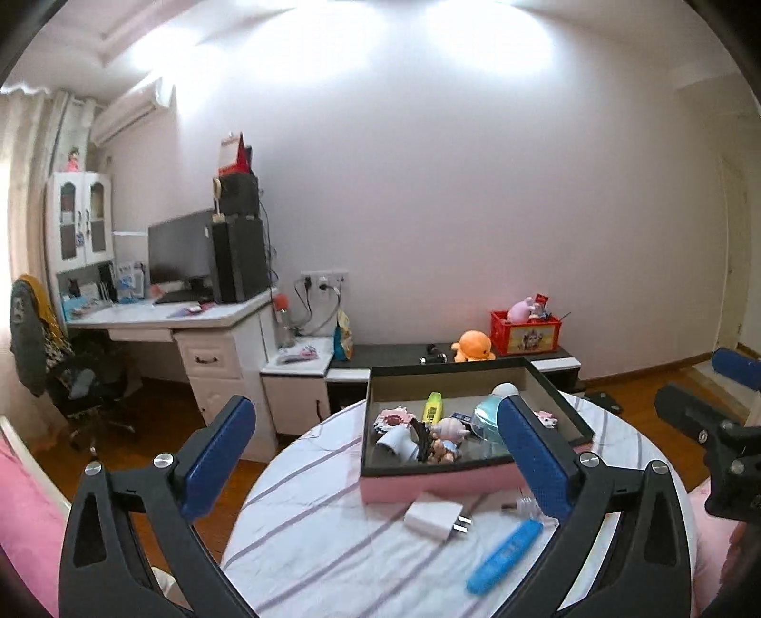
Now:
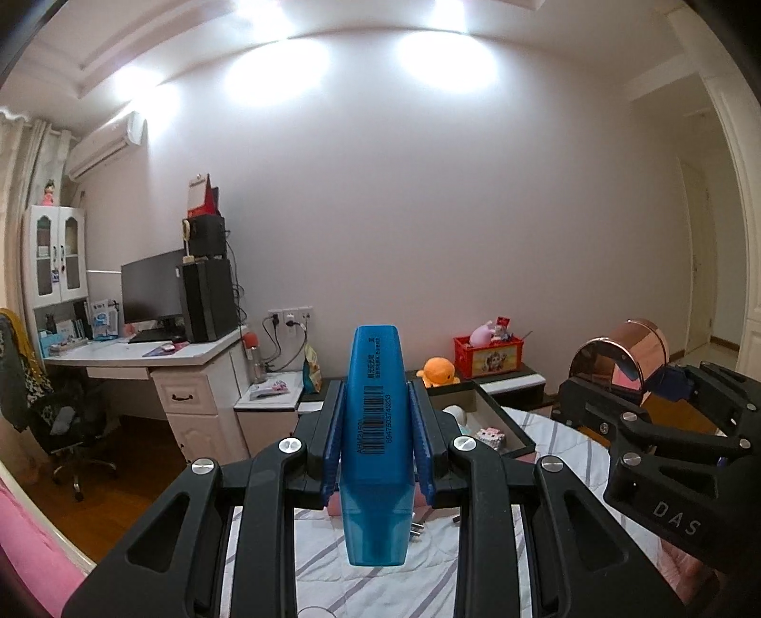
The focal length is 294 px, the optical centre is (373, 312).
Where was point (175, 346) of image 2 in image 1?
[201, 307]
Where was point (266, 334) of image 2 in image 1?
[297, 297]
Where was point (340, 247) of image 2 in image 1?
[378, 210]
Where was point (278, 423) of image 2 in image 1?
[305, 390]
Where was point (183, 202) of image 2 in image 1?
[214, 162]
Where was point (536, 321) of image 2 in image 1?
[574, 302]
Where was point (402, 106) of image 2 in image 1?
[445, 71]
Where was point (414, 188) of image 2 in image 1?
[457, 154]
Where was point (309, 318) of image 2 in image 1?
[343, 282]
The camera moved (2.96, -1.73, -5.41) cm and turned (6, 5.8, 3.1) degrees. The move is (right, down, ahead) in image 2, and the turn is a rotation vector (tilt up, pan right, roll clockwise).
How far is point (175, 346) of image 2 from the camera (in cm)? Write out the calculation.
Same point in image 1: (201, 307)
Lens distortion: too large to triangulate
Estimated depth ≈ 110.6 cm
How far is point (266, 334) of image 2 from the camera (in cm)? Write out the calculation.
Same point in image 1: (297, 297)
Lens distortion: small
With the camera's turn undone = (297, 297) rotated by (-6, -5.8, -3.1) degrees = (264, 333)
Disparity in x = 264 - 266 = -2 px, too small to triangulate
Estimated depth ≈ 148.2 cm
